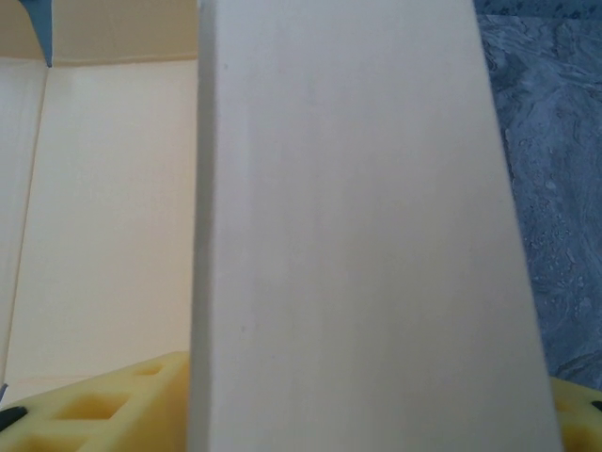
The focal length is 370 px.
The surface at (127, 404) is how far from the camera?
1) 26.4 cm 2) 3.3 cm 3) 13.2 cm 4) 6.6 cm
4
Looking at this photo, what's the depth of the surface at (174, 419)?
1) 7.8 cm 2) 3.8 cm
1
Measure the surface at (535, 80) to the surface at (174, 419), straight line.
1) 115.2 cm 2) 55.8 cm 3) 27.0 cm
2
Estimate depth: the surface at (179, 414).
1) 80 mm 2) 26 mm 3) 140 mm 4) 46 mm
1
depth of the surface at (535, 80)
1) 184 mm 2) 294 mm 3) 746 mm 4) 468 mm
4
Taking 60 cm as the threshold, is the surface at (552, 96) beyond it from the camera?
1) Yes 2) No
2
